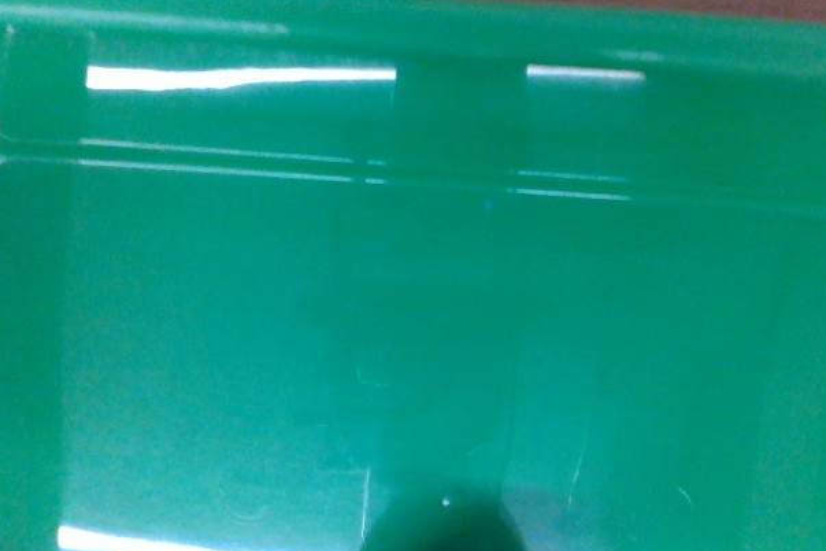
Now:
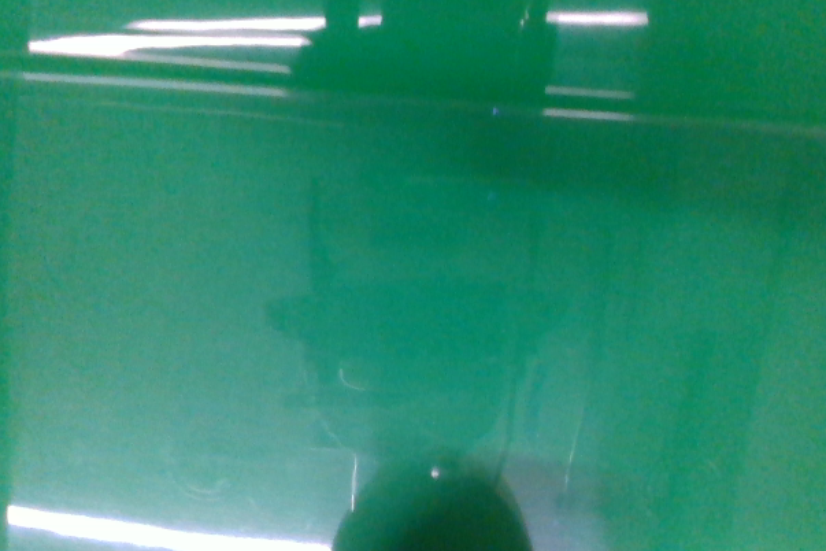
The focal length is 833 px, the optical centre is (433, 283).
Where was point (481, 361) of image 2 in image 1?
[485, 402]
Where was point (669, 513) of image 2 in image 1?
[649, 534]
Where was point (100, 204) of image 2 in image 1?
[160, 272]
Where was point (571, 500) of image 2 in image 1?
[565, 524]
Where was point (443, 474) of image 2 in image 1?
[452, 502]
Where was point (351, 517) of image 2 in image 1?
[373, 539]
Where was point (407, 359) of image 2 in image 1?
[421, 402]
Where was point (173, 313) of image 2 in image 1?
[221, 363]
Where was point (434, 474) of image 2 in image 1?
[445, 503]
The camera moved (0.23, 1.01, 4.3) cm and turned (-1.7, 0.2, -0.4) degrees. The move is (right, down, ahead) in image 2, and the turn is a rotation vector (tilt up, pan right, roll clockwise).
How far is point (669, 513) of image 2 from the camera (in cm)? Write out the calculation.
Match in image 1: (649, 534)
Lens distortion: small
Without the rotation = (649, 534) rotated by (1.7, -0.2, 0.4) degrees = (642, 509)
Parallax in x = 642 − 669 = -27 px
Pixels from centre = 642 − 433 = 209 px
Depth = (focal length × move right − pixels from centre × move ahead) / parallax = (833 × 0.23 − 209 × 4.3) / (-27) = (191.59 − 898.7) / (-27) = -707.11 / (-27) = 26.2 cm
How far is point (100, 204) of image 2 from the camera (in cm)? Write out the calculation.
Match in image 1: (160, 272)
Lens distortion: small
Without the rotation = (160, 272) rotated by (1.7, -0.2, 0.4) degrees = (157, 245)
Parallax in x = 157 − 100 = 57 px
Pixels from centre = 157 − 433 = -276 px
Depth = (focal length × move right − pixels from centre × move ahead) / parallax = (833 × 0.23 − (-276) × 4.3) / 57 = (191.59 − (-1186.8)) / 57 = 1378.39 / 57 = 24.2 cm
